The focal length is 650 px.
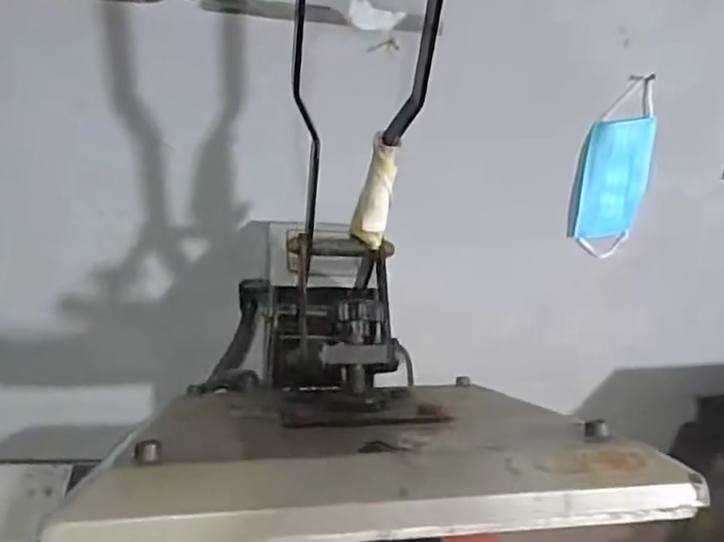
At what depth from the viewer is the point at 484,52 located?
0.88 metres

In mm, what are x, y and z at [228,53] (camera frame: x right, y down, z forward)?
(-155, -254, 757)

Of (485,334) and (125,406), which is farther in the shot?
(485,334)

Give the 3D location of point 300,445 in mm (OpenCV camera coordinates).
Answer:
(-43, 123, 457)

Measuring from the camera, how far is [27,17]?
0.75 metres

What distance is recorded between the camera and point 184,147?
80.9 centimetres

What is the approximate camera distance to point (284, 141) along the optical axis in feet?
2.63

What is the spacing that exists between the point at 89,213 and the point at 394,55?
1.478 feet

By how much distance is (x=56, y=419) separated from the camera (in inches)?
35.78

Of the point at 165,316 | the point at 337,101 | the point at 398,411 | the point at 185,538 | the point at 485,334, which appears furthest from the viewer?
the point at 485,334

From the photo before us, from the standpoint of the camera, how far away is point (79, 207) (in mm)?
863

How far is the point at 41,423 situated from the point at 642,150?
0.91m

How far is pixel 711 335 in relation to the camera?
1379 mm

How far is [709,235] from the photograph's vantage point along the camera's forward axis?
133.8 cm

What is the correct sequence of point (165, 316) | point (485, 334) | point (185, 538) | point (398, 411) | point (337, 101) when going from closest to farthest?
1. point (185, 538)
2. point (398, 411)
3. point (337, 101)
4. point (165, 316)
5. point (485, 334)

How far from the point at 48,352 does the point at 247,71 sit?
0.49 m

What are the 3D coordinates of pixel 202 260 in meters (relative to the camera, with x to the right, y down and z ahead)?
(-0.213, -0.015, 0.864)

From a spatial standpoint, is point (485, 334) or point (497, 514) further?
point (485, 334)

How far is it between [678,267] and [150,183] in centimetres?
109.7

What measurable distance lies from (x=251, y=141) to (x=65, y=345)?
395mm

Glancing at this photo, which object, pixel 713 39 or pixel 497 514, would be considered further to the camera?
pixel 713 39

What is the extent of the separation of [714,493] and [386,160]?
2.778 feet

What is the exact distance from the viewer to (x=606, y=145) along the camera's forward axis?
2.806ft
